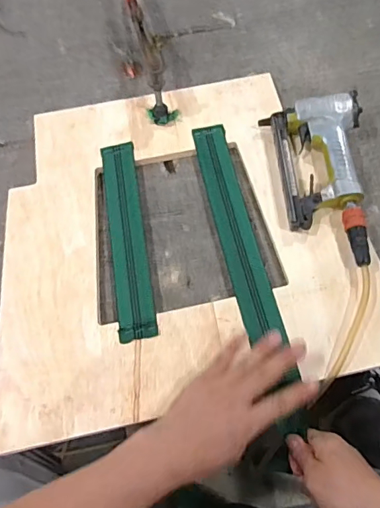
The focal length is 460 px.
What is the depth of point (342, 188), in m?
0.592
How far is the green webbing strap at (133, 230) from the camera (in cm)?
60.8
